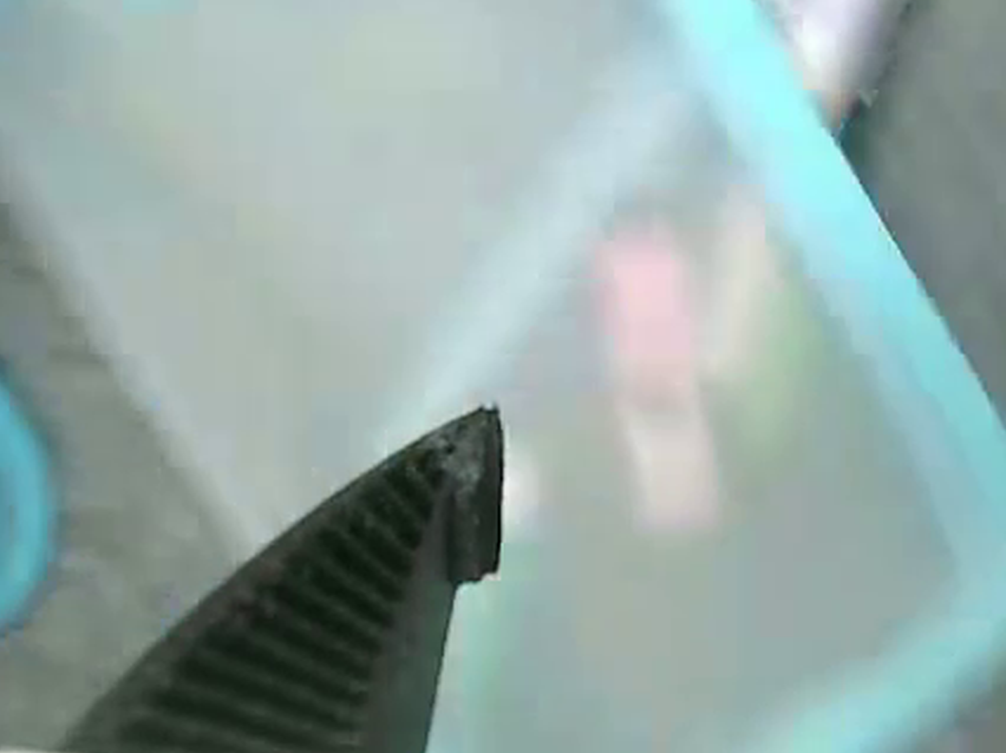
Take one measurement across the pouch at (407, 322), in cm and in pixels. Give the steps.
Real size: about 14.7 cm
Endpoints: (182, 464), (800, 75)
Apparent size = sqrt((800 - 182)^2 + (464 - 75)^2) = 730 px
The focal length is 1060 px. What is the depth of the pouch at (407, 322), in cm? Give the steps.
Depth = focal length * real size / apparent size = 1060 * 14.7 / 730 = 21.3 cm
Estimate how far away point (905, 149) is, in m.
0.228
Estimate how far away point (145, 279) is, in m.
0.204
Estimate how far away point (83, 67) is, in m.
0.199
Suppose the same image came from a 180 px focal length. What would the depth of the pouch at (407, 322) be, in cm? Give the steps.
Depth = focal length * real size / apparent size = 180 * 14.7 / 730 = 3.6 cm
